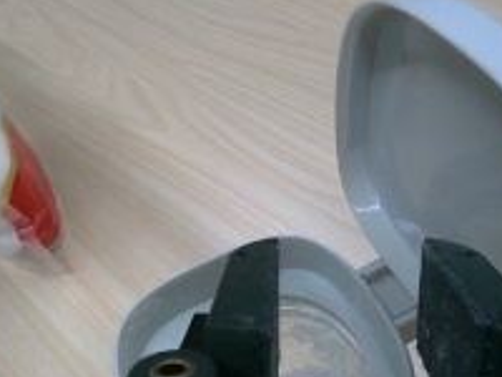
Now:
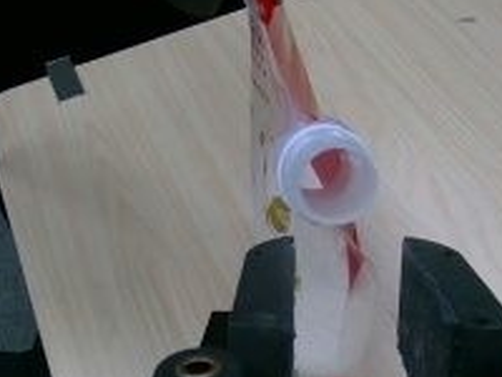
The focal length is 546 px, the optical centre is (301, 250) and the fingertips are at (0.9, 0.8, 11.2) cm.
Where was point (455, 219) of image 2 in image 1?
[152, 104]
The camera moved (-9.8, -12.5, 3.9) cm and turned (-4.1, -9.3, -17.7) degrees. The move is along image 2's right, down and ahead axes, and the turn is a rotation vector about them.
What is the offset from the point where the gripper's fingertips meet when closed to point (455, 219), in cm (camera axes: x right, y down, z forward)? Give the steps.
Match in image 1: (152, 104)
Lens distortion: small
Without the rotation = (152, 104) rotated by (4.1, 9.3, 17.7) degrees = (297, 41)
Parallax in y = 41 - 219 = -178 px
Pixels from centre = 41 - 250 = -209 px
Depth = (focal length * move down - pixels from centre * move ahead) / parallax = (546 * (-12.5) - (-209) * 3.9) / (-178) = (-6825 - (-815.1)) / (-178) = -6009.9 / (-178) = 33.8 cm
Right of the camera = (x - centre x) * depth / focal length = (455 - 301) * 33.8 / 546 = 9.5 cm
Down from the camera = (y - centre y) * depth / focal length = (219 - 250) * 33.8 / 546 = -1.9 cm
Offset = (right, down, depth) - fingertips = (9.5, -1.9, 33.8) - (0.9, 0.8, 11.2) = (8.6, -2.7, 22.6) cm
If I closed now, would that point be between the fingertips? no
